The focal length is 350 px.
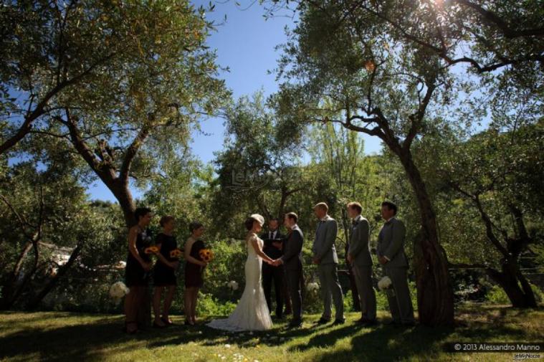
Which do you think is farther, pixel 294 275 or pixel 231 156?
pixel 231 156

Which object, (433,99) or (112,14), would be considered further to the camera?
(433,99)

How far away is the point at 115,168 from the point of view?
852 centimetres

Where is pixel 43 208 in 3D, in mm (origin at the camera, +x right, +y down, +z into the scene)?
(-8966, 1068, 13547)

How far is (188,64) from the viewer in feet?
24.7

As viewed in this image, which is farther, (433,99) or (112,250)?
(112,250)

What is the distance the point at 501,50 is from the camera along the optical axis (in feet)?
24.9

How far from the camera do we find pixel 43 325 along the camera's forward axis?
7879 millimetres

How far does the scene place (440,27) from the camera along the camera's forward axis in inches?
308

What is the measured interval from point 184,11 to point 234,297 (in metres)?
21.9

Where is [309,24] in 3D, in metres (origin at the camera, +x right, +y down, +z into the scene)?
(0.91, -3.75, 8.25)

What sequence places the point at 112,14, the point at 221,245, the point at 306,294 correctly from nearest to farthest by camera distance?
the point at 112,14
the point at 306,294
the point at 221,245

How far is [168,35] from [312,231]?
10589 mm

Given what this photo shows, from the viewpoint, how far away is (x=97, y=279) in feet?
49.9

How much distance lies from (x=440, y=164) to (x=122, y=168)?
9668 mm

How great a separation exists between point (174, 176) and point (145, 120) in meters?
5.98

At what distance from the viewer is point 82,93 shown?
634 cm

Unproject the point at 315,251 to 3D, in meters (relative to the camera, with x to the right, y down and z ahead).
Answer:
(0.92, 1.51, 7.40)

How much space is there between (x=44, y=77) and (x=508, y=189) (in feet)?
39.9

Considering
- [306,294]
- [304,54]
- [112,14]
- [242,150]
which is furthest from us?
[306,294]

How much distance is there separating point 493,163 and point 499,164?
23 cm

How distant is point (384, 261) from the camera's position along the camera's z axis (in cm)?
659

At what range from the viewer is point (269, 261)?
24.8ft
